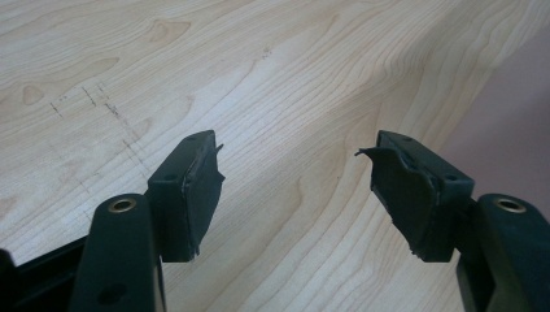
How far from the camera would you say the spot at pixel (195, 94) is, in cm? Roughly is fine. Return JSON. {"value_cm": 20}
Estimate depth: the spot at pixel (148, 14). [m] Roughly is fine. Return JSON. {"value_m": 0.23}
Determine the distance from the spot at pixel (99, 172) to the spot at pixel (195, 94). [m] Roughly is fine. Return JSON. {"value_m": 0.08}
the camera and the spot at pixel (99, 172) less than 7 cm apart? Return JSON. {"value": false}
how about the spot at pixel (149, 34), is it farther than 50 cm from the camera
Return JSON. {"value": false}
